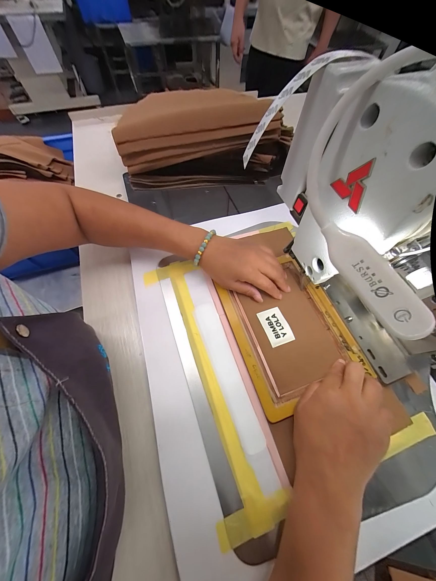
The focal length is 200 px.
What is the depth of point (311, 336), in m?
0.307
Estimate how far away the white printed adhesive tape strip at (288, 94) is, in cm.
18.9
